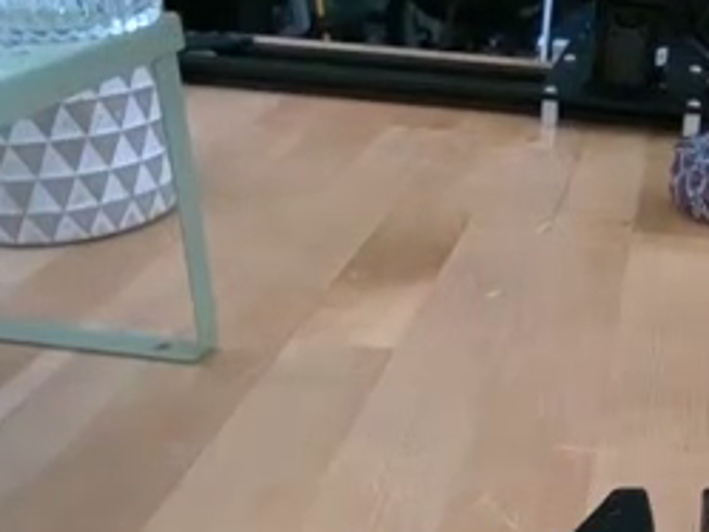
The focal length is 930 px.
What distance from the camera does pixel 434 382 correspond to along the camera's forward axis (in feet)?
1.288

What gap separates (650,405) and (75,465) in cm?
22.0

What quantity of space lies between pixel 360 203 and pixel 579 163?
163mm

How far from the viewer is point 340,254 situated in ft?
1.690

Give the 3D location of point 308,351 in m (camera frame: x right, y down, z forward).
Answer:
(-0.018, 0.038, 0.424)

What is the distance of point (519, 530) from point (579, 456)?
0.048 m

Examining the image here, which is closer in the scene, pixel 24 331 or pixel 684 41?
pixel 24 331

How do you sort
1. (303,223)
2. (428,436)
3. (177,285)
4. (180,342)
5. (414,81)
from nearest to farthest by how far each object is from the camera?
(428,436) → (180,342) → (177,285) → (303,223) → (414,81)

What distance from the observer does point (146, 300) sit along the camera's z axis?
47.6 cm

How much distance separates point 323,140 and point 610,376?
1.159 feet

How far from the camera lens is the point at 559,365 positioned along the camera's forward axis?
1.306 feet

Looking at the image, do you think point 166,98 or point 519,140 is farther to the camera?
point 519,140

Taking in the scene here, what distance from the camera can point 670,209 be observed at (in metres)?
0.559

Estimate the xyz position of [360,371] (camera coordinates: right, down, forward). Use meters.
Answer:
(0.003, 0.046, 0.406)

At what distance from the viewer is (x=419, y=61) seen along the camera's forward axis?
822mm

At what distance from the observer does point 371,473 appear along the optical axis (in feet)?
1.119

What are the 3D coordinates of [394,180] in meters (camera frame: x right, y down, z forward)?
(0.028, -0.054, 0.613)

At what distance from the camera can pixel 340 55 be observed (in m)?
0.840

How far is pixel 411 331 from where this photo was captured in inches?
17.13

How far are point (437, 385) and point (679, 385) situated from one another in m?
0.104

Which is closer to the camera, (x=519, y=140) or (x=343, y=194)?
(x=343, y=194)

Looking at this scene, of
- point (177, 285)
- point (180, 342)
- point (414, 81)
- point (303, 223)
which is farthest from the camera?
point (414, 81)

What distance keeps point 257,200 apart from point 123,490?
0.895 ft
